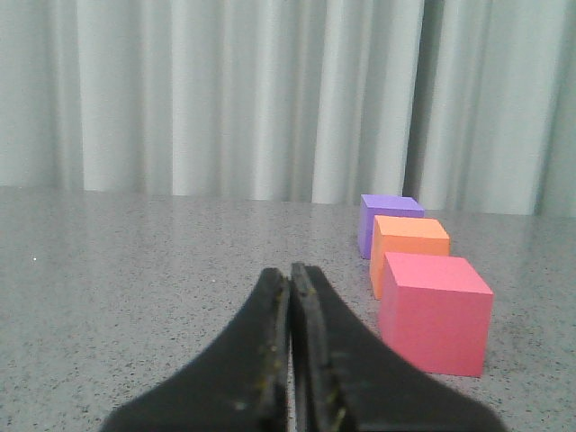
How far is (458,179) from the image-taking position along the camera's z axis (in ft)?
2.392

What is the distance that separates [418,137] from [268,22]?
295 mm

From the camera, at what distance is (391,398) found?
62 mm

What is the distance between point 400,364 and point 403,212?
41.8 cm

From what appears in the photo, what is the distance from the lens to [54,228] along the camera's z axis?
0.542 metres

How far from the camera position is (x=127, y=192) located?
0.733 metres

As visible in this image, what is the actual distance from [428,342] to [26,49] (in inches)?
28.07

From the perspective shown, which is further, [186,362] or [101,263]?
[101,263]

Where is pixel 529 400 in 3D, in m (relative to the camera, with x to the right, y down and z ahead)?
(0.149, 0.126, 0.274)

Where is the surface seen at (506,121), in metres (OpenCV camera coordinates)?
(0.341, -0.117, 0.697)

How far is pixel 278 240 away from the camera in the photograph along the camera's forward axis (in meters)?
0.537

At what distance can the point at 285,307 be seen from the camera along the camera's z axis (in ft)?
0.347

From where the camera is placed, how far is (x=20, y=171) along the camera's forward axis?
724 millimetres

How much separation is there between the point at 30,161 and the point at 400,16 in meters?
0.626

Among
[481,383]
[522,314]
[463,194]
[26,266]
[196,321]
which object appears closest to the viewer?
[481,383]

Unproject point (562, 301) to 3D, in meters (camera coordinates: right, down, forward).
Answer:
(0.252, 0.097, 0.411)

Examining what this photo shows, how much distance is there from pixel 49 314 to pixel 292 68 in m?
0.493

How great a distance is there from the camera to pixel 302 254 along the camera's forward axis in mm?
494

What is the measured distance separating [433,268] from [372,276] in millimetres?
117

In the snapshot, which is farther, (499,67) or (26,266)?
(499,67)

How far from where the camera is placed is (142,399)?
0.199 ft

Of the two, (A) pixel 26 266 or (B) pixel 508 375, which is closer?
(B) pixel 508 375

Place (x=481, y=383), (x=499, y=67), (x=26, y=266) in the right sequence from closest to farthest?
(x=481, y=383), (x=26, y=266), (x=499, y=67)
